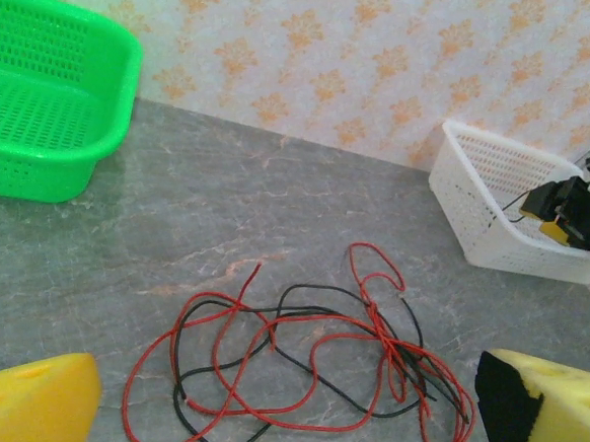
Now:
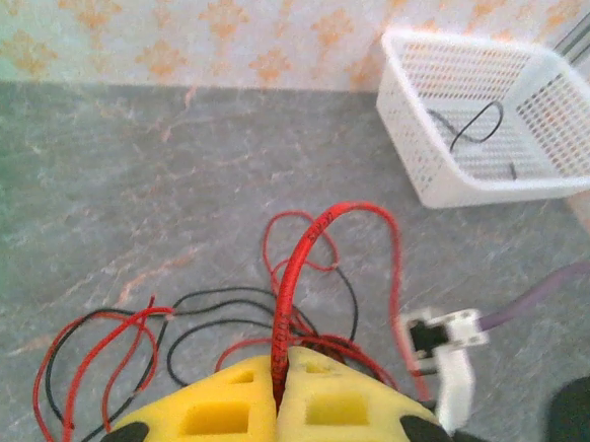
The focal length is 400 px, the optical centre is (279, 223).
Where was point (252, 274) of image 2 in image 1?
[332, 281]
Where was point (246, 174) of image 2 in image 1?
[327, 206]
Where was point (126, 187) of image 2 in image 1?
[234, 192]
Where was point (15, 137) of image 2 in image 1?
[153, 138]
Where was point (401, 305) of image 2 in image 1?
[454, 337]
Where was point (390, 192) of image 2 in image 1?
[441, 246]
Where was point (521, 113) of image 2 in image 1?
hidden
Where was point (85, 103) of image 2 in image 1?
[206, 128]
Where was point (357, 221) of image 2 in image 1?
[415, 262]
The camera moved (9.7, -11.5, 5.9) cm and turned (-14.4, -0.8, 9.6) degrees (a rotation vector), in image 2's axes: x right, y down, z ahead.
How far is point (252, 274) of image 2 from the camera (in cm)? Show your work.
Match in image 1: (332, 281)
Lens distortion: small
Corrected for the turn = (332, 281) rotated by (14.4, 0.8, -9.6) degrees = (338, 170)
Disparity in y = 170 - 274 = -104 px
Pixels from centre = 170 - 223 = -53 px
Depth = (focal length · move down - pixels from centre · move ahead) / disparity = (400 · (-11.5) - (-53) · 5.9) / (-104) = (-4600 - (-312.7)) / (-104) = -4287.3 / (-104) = 41.2 cm
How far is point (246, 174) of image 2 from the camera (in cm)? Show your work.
Match in image 1: (327, 206)
Lens distortion: small
Corrected for the turn = (327, 206) rotated by (14.4, 0.8, -9.6) degrees = (323, 93)
Disparity in y = 93 - 174 = -81 px
Pixels from centre = 93 - 223 = -130 px
Depth = (focal length · move down - pixels from centre · move ahead) / disparity = (400 · (-11.5) - (-130) · 5.9) / (-81) = (-4600 - (-767)) / (-81) = -3833 / (-81) = 47.3 cm
